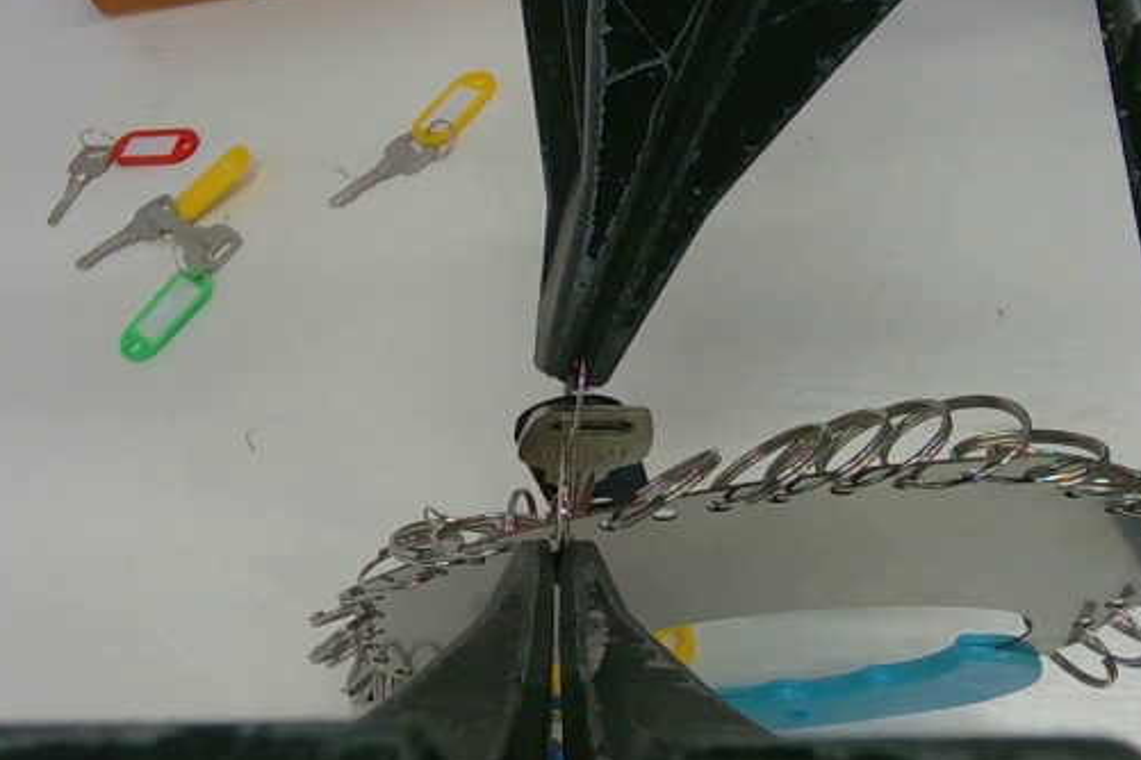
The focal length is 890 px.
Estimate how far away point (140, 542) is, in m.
0.321
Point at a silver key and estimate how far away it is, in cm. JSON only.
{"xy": [94, 160], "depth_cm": 44.3}
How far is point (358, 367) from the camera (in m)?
0.337
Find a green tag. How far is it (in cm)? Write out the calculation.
Position in the image: (181, 299)
Opposite edges: (125, 354), (204, 276)
Size in the image = √((204 - 125)² + (354 - 276)²) = 111 px
Physical size ≈ 4.6 cm
Depth = focal length · physical size / size in the image = 890 · 4.6 / 111 = 36.9 cm
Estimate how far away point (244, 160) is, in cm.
40.0
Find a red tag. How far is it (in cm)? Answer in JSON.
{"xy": [160, 144], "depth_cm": 43.4}
